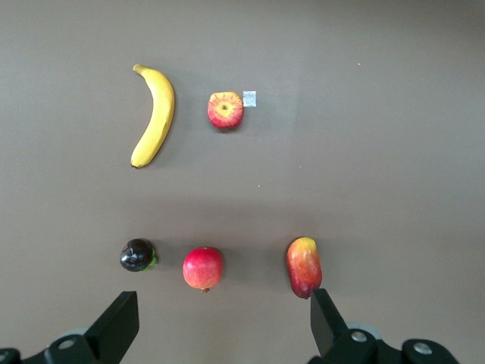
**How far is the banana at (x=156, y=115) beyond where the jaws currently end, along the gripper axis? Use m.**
0.38 meters.

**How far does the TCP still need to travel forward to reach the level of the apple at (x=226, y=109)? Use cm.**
36 centimeters.

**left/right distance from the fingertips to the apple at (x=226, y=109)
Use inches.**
1 inch left.

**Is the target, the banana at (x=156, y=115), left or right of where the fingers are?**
Left.

